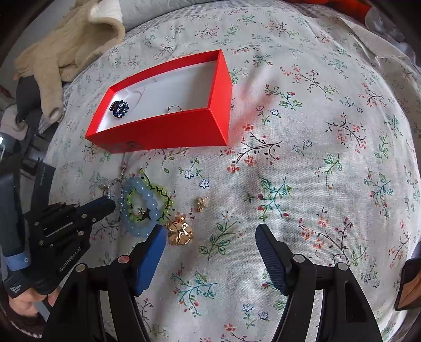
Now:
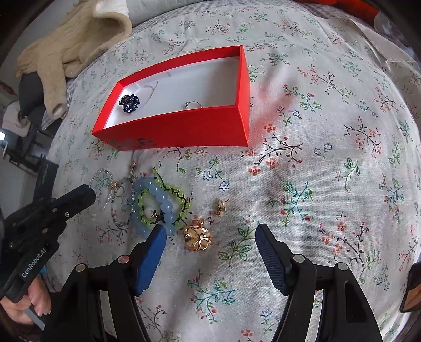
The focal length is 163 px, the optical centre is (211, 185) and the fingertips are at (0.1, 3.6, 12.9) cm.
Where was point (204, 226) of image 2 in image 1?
[186, 222]
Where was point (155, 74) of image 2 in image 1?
[144, 79]
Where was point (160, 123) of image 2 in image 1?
[146, 127]
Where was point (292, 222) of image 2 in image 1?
[270, 218]
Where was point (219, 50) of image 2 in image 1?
[200, 55]
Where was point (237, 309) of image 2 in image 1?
[218, 302]
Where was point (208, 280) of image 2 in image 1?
[189, 273]
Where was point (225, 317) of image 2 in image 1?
[207, 311]
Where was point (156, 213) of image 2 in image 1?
[143, 211]
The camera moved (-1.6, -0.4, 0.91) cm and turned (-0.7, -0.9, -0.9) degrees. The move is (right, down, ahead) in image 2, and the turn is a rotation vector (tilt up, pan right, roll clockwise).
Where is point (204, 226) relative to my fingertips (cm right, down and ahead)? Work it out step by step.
Match in image 1: (186, 222)
Lens distortion: small
With the camera's turn undone = (186, 222) rotated by (0.7, 0.9, 0.9) degrees = (188, 219)
Shift in x = 188 - 204 = -16 px
Pixels from centre = 188 - 211 = -23 px
Depth = (focal length * move right - pixels from centre * move ahead) / shift = (163 * (-1.6) - (-23) * 0.91) / (-16) = (-260.8 - (-20.93)) / (-16) = -239.87 / (-16) = 15.0 cm
Right of the camera = (x - centre x) * depth / focal length = (204 - 211) * 15.0 / 163 = -0.6 cm
Down from the camera = (y - centre y) * depth / focal length = (226 - 185) * 15.0 / 163 = 3.8 cm
From the fingertips = (right, down, depth) - fingertips = (-0.6, 3.8, 15.0) - (0.1, 3.6, 12.9) = (-0.7, 0.2, 2.1) cm
Is that point where the fingertips would close? no
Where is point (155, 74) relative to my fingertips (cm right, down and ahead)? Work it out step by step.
Match in image 1: (144, 79)
Lens distortion: too large to triangulate
Estimated depth: about 16.1 cm
Right of the camera: about -7.1 cm
Down from the camera: about -14.1 cm
From the fingertips = (right, down, depth) - fingertips = (-7.1, -14.1, 16.1) - (0.1, 3.6, 12.9) = (-7.2, -17.7, 3.2) cm
Is that point where the fingertips would close? no
